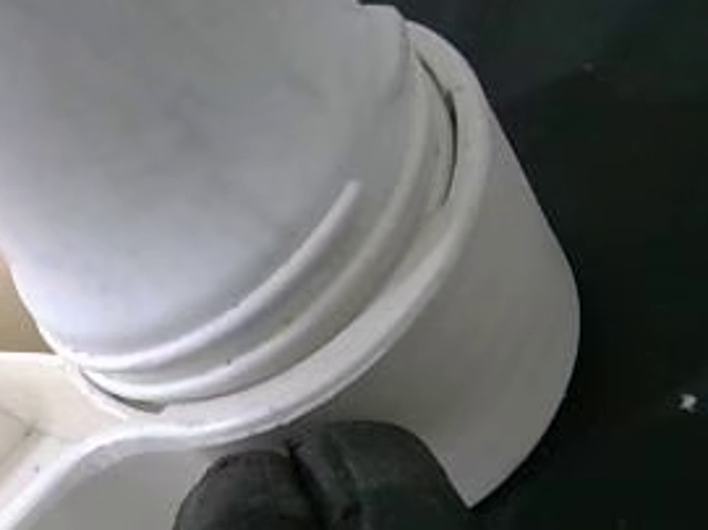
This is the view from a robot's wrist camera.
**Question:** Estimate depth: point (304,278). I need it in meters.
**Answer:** Roughly 0.078 meters.

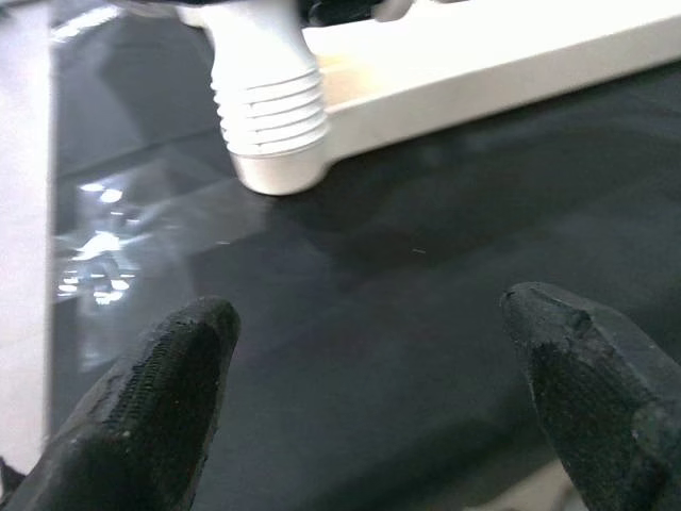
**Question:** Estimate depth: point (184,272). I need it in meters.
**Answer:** Roughly 0.220 meters.

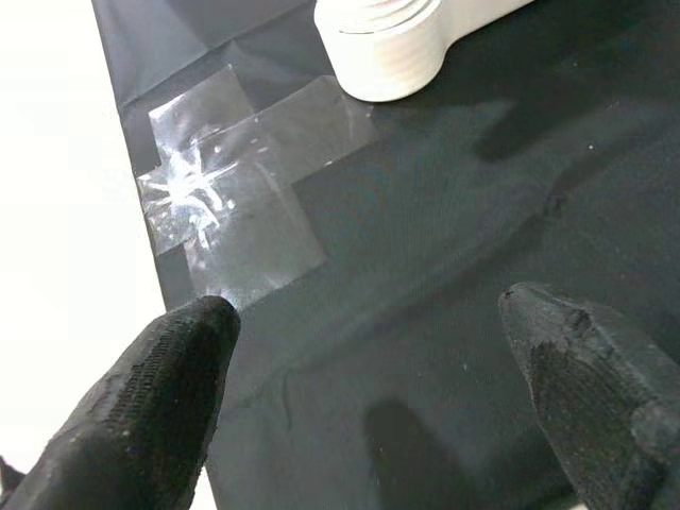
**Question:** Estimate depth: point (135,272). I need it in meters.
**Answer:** Roughly 0.225 meters.

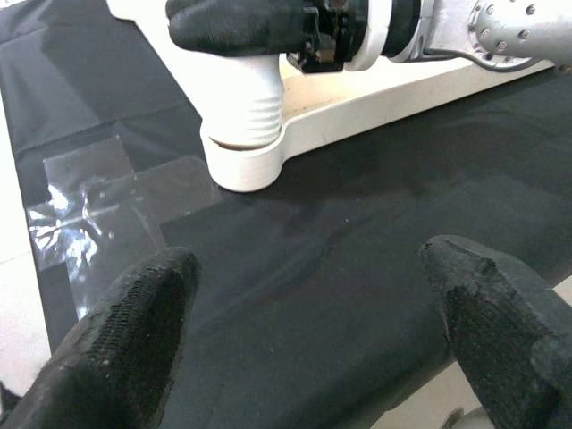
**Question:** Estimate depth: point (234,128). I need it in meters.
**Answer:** Roughly 0.238 meters.

